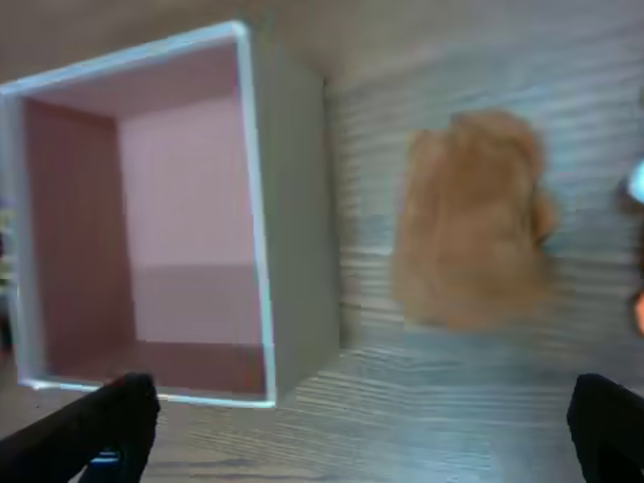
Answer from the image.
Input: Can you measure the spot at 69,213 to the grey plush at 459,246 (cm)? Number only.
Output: Not in view.
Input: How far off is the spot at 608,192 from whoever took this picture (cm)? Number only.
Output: 23.4
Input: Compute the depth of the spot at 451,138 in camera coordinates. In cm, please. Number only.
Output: 26.7
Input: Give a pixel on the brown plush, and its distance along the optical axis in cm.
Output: 476,220, 25.4 cm
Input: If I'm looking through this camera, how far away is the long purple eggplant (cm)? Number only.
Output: Not in frame.
